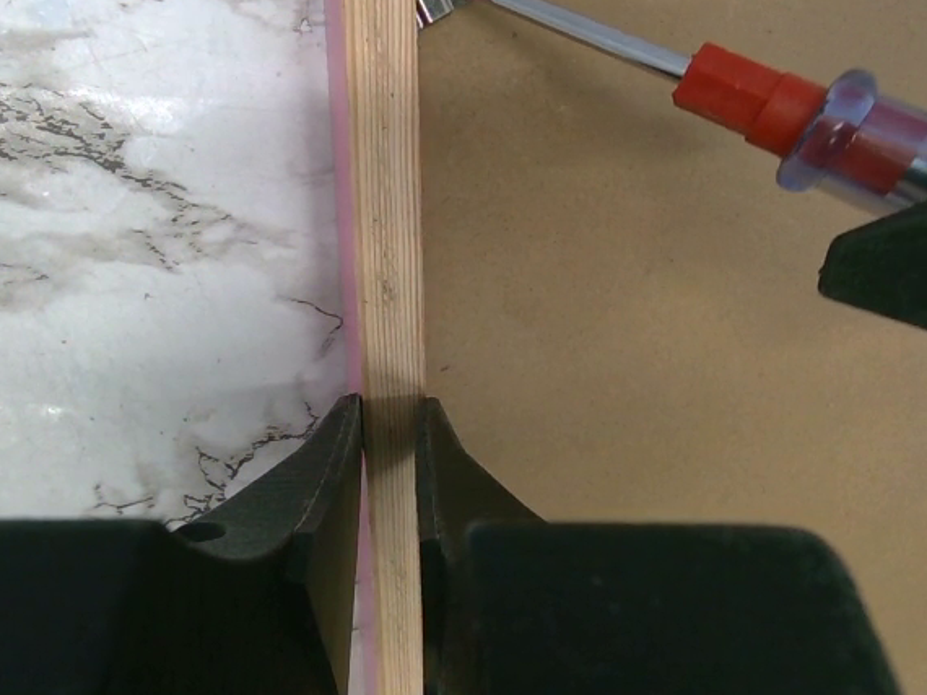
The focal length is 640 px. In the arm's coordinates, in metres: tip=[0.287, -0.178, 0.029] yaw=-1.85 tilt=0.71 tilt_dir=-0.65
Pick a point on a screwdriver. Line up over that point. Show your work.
Screwdriver: at (841, 137)
Going straight down, the gripper lands at: (389, 412)
Offset right in the picture ≈ 0.059 m
Offset up in the picture ≈ 0.060 m
Picture right, in the arm's axes = (cos(yaw), sin(yaw)) = (cos(-1.85), sin(-1.85)) = (-0.276, -0.961)
Picture up, in the arm's axes = (-sin(yaw), cos(yaw)) = (0.961, -0.276)
Move = offset right · picture right + offset up · picture up = 0.059 · (-0.276, -0.961) + 0.060 · (0.961, -0.276) = (0.041, -0.073) m
New position = tip + move = (0.287, -0.178) + (0.041, -0.073) = (0.328, -0.251) m
Distance to move = √(0.041² + (-0.073)²) = 0.084 m
Lined up already (within 0.02 m)? 0.084 ≥ 0.02, so no
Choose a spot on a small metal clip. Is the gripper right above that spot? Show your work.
Small metal clip: at (436, 2)
Going straight down, the gripper lands at: (389, 412)
Offset right in the picture ≈ 0.011 m
Offset up in the picture ≈ 0.091 m
Picture right, in the arm's axes = (cos(yaw), sin(yaw)) = (cos(-1.85), sin(-1.85)) = (-0.276, -0.961)
Picture up, in the arm's axes = (-sin(yaw), cos(yaw)) = (0.961, -0.276)
Move = offset right · picture right + offset up · picture up = 0.011 · (-0.276, -0.961) + 0.091 · (0.961, -0.276) = (0.084, -0.036) m
New position = tip + move = (0.287, -0.178) + (0.084, -0.036) = (0.371, -0.214) m
Distance to move = √(0.084² + (-0.036)²) = 0.091 m
Lined up (within 0.02 m)? 0.091 ≥ 0.02, so no
